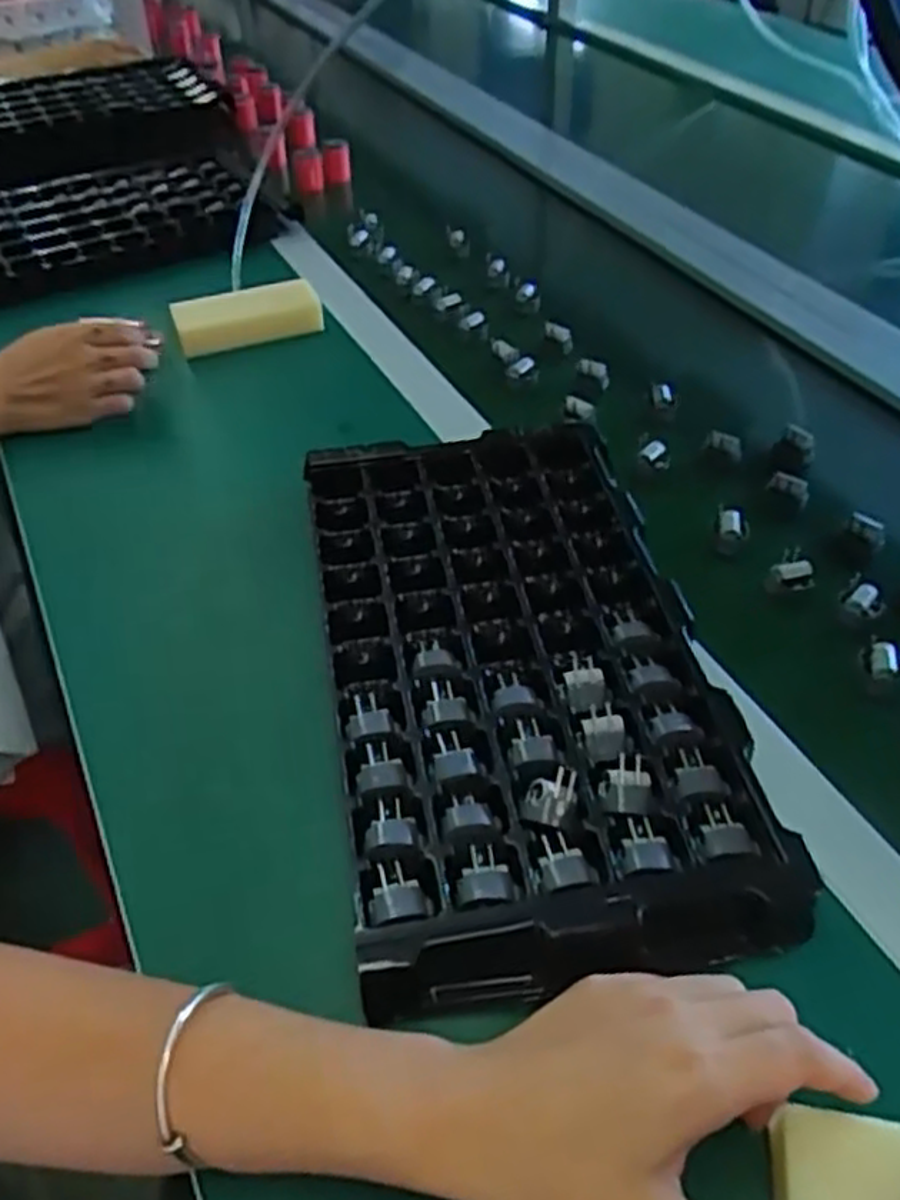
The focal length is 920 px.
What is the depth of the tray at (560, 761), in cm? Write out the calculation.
Endpoints: (492, 433), (553, 998)
Actual size ≈ 31.6 cm
Size in pixels = sqrt((553 - 492)^2 + (998 - 433)^2) = 568 px
Depth = focal length * actual size / size in pixels = 920 * 31.6 / 568 = 51.2 cm
